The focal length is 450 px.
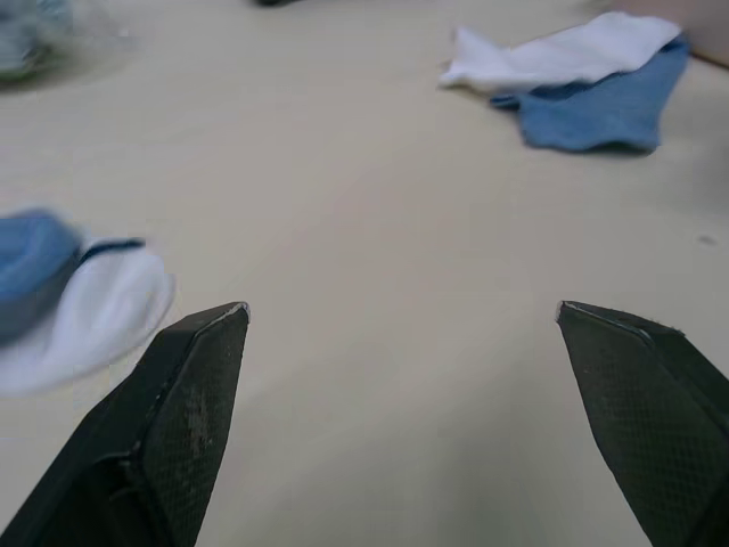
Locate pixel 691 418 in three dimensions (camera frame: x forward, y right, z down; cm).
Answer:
(6.1, 4.5, 2.0)

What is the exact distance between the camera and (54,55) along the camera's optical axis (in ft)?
1.036

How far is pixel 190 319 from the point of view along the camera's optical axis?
0.083 m

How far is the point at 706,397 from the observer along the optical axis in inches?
2.38

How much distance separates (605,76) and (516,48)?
0.264ft

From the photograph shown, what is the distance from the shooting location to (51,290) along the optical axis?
0.596 feet

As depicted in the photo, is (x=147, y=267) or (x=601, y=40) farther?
(x=601, y=40)

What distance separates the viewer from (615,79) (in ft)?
1.038

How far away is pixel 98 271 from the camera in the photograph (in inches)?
7.49

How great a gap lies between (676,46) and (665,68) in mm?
46

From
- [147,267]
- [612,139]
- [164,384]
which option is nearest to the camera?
[164,384]

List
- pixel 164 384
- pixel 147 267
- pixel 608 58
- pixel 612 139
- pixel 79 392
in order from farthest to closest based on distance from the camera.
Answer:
pixel 608 58, pixel 612 139, pixel 147 267, pixel 79 392, pixel 164 384

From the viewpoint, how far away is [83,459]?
0.055 metres

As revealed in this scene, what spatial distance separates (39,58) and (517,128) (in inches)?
12.65

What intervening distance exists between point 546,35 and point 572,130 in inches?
6.91

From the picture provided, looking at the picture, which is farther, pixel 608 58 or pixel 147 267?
pixel 608 58

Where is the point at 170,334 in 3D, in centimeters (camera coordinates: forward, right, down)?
(7.4, -3.1, 1.0)

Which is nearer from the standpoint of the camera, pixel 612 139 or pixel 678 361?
pixel 678 361

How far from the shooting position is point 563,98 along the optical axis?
0.296m

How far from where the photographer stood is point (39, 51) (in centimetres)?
30.5

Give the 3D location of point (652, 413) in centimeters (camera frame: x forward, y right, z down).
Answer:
(7.0, 4.5, 2.2)

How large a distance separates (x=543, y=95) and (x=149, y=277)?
0.263 metres
